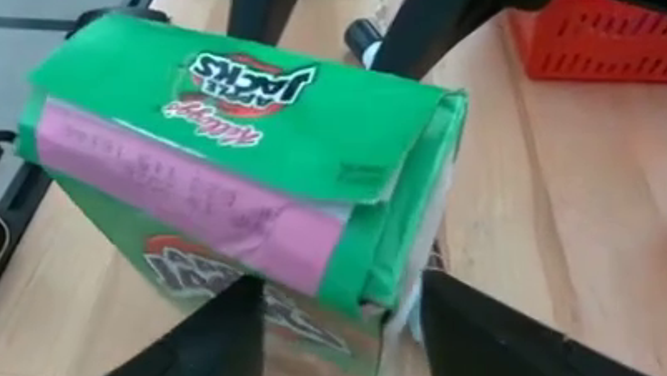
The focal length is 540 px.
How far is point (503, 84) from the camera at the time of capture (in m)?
0.31

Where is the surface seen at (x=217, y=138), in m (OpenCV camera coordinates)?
(-0.020, -0.008, 0.090)

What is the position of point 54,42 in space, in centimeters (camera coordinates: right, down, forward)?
(-97.0, -50.5, 179.5)

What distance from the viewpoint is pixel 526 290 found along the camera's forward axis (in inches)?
8.64

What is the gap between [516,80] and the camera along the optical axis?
31.1cm

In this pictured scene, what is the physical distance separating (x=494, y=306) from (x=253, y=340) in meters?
0.04

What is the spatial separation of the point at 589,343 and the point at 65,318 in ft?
0.66

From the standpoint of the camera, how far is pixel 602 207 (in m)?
0.25

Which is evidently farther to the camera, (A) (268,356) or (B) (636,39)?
(B) (636,39)

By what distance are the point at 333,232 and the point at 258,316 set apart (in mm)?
20

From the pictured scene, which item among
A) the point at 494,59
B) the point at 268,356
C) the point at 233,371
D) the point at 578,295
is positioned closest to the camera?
the point at 233,371

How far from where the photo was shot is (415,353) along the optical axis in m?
0.20

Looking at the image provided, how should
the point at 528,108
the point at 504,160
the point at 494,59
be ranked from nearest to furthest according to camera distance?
the point at 504,160
the point at 528,108
the point at 494,59

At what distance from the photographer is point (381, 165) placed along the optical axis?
3.47 inches

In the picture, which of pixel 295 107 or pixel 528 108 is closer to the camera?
pixel 295 107

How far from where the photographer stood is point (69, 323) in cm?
20.1

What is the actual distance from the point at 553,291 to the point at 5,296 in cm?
22.1

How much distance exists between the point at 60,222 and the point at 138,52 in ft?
0.52

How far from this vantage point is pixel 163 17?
1.122ft

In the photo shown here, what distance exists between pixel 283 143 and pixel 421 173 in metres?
0.02

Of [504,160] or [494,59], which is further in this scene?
[494,59]

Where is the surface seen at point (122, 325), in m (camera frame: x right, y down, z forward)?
(-0.082, 0.053, 0.201)

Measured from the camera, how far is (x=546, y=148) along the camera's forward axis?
0.27 m
